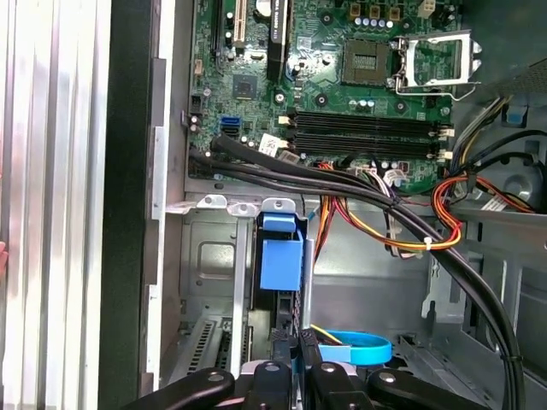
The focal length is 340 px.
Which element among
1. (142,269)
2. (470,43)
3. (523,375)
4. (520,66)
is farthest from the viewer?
(470,43)

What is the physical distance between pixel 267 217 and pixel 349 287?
0.657 feet

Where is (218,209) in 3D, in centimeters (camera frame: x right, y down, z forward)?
(-2.9, 0.0, 17.7)

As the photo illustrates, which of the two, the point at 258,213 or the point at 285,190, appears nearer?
the point at 258,213

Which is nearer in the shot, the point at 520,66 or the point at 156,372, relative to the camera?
the point at 156,372

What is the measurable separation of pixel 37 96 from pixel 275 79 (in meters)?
0.231

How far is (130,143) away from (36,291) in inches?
10.57

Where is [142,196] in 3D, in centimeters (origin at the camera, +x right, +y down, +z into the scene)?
(-6.1, -0.6, 15.5)

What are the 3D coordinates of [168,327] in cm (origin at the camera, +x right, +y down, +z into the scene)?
(-8.4, 9.5, 26.9)

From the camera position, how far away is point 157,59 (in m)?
0.157

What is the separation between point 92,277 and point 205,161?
0.174m

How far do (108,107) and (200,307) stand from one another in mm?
229

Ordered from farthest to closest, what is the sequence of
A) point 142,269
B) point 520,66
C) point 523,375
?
point 520,66, point 523,375, point 142,269

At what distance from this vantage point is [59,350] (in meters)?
0.334

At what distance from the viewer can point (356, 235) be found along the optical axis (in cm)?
34.1

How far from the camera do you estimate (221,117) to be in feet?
1.008

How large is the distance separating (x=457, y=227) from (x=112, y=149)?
238 mm

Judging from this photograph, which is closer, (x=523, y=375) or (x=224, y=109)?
(x=523, y=375)

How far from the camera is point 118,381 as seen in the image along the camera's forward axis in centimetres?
15.9

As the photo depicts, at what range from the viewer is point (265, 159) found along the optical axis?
0.799 ft

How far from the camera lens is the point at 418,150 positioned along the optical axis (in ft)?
1.035

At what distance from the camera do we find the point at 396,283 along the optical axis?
0.345 metres

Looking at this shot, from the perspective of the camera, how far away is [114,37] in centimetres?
15.1
